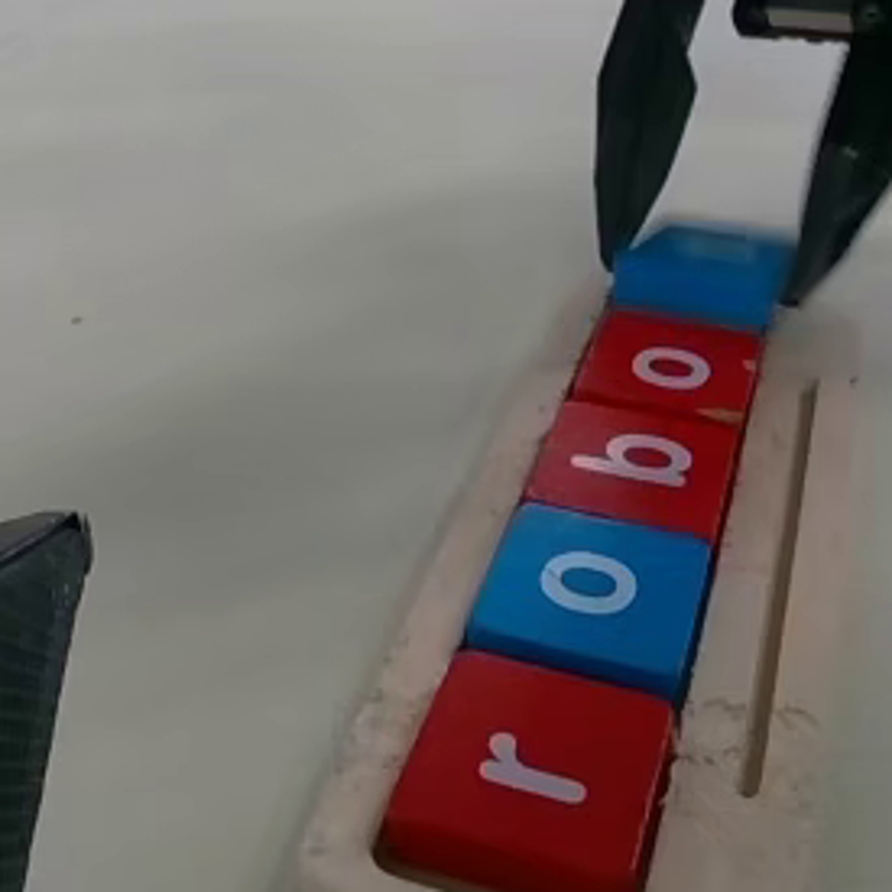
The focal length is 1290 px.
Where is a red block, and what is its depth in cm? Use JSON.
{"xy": [533, 780], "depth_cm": 15.7}
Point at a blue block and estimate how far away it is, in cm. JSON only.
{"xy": [588, 595], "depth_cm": 18.5}
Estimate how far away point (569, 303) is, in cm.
26.6
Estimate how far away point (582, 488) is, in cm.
20.8
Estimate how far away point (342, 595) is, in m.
0.203
